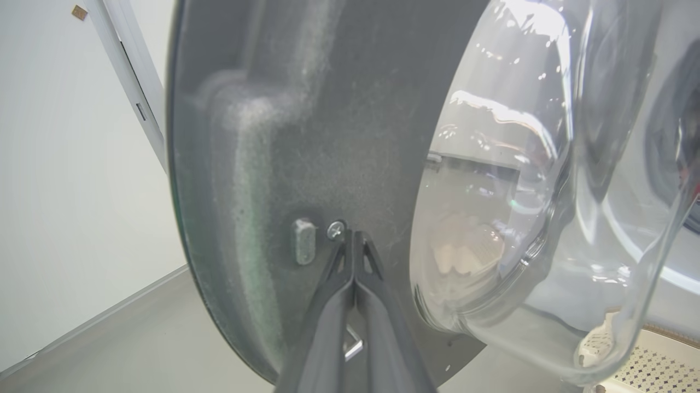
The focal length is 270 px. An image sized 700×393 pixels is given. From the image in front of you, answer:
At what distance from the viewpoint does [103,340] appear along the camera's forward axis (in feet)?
2.101

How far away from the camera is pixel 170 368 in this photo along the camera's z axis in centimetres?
56.6

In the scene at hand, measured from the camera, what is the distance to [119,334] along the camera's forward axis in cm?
64.9

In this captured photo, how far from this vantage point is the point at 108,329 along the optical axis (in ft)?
2.177

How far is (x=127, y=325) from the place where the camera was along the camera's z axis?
0.669 metres

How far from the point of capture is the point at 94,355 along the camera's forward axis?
611 mm

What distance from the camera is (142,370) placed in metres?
0.567

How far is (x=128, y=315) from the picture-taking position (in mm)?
693

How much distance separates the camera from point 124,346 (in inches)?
24.44
